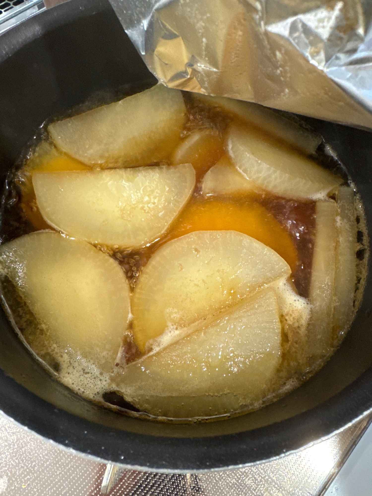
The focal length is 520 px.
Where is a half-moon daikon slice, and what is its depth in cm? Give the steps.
Pixel: (211, 364)
Edge pixels: (132, 403), (279, 328)
Span in the image = √((279 − 132)² + (403 − 328)²) = 165 px
Real span ≈ 7.3 cm
Distance from the camera = focal length × real span / span in the image = 520 × 7.3 / 165 = 23.0 cm
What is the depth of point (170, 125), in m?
0.28
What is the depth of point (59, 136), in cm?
27.0
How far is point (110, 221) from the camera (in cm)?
25.1
